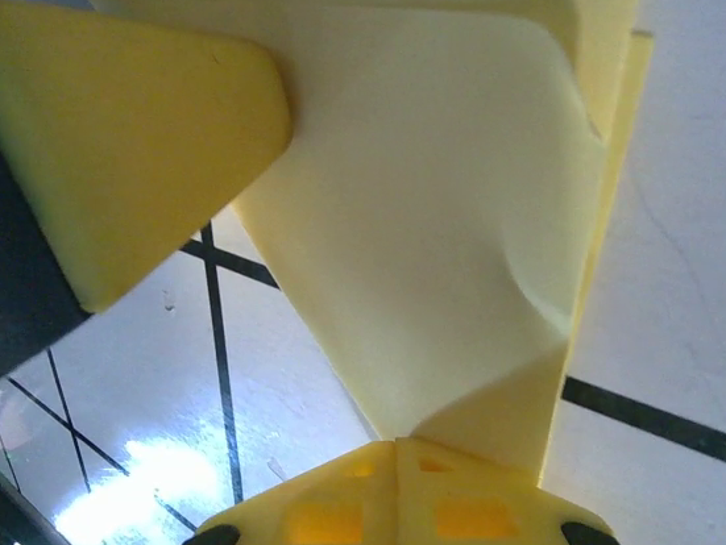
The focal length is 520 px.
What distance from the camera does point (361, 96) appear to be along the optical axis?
73 mm

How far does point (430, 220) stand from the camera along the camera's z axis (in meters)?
0.073

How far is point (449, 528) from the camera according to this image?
0.071 m

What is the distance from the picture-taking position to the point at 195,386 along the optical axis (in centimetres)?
13.2

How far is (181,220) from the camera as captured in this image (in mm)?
65

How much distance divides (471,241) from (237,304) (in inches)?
2.24

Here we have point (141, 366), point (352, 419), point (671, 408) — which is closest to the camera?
point (671, 408)

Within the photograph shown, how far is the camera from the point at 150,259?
63 mm

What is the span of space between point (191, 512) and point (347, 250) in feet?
0.394

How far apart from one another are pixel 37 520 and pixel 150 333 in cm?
24.6

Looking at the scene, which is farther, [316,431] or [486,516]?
[316,431]

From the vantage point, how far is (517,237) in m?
0.066

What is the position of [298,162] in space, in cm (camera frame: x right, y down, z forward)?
(-1.0, -1.8, 8.4)

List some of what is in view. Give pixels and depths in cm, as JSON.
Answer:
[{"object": "paper", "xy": [438, 246], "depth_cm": 7.4}]

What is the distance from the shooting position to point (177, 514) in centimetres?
16.9

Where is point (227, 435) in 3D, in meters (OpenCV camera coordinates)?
(-0.034, 0.041, 0.130)

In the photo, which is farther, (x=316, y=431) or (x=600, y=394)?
(x=316, y=431)

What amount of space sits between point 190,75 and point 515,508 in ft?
0.224
